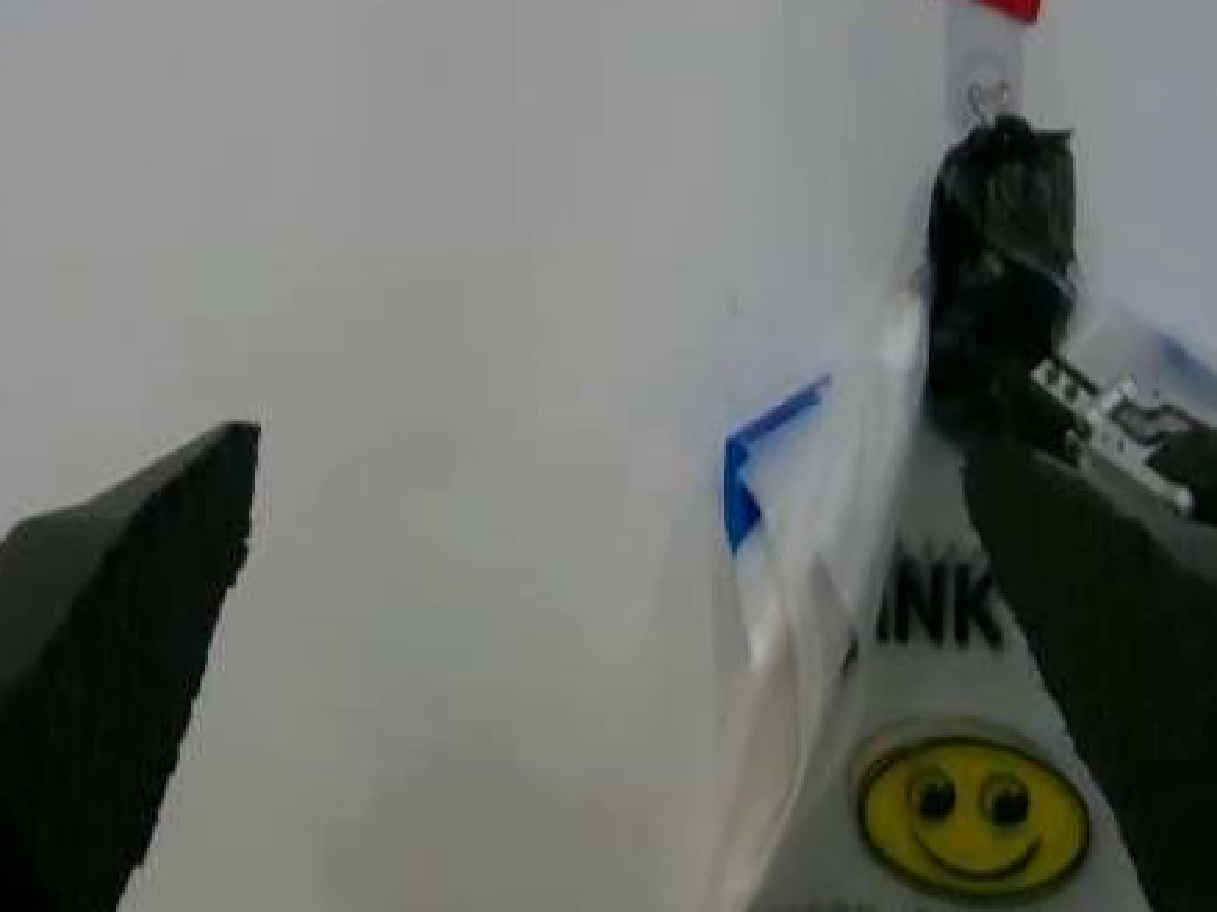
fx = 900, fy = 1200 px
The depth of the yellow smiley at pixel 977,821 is 0.46 m.
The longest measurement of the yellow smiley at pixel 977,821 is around 0.11 m.
